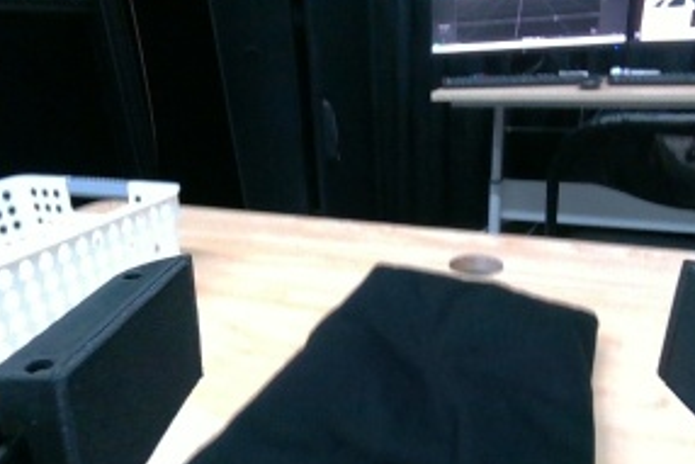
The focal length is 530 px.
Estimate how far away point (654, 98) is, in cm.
130.9
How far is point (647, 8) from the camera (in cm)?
155.0
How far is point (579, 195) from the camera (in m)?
1.870
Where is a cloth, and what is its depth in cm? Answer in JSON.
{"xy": [409, 443], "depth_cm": 23.8}
